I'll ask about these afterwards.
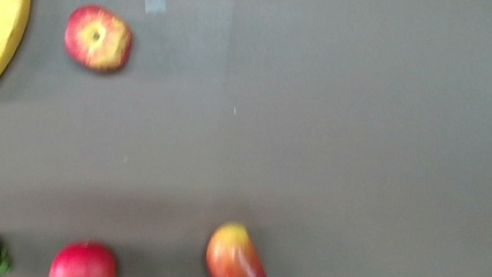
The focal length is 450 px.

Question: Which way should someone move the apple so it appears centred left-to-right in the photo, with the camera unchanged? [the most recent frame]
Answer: Right

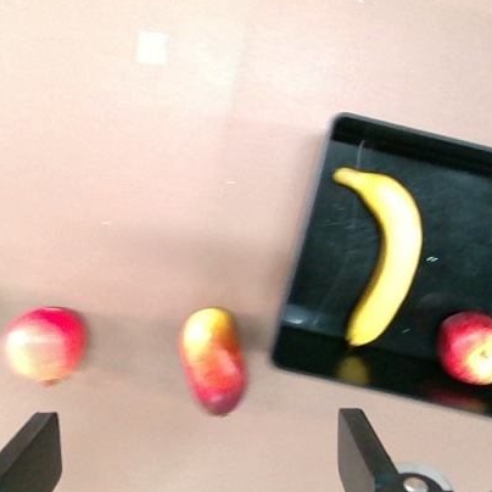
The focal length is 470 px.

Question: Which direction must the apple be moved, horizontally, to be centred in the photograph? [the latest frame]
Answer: Left

